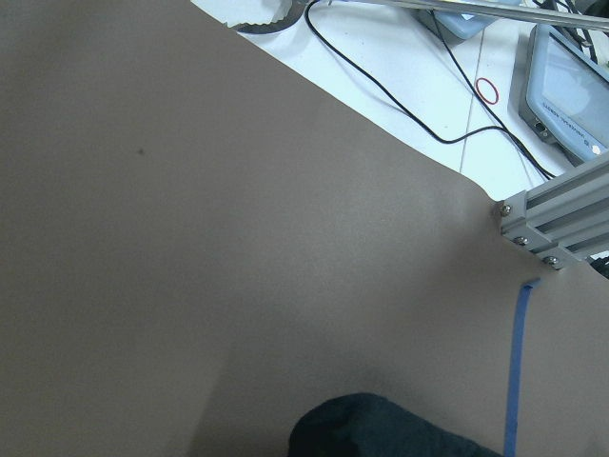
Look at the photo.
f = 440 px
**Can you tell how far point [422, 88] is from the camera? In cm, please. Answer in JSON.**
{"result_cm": 54.4}

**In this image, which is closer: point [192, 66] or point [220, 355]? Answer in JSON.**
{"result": "point [220, 355]"}

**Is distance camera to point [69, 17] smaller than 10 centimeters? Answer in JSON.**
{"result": false}

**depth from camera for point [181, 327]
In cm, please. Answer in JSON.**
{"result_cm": 21.6}

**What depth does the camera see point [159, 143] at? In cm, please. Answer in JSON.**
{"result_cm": 24.5}

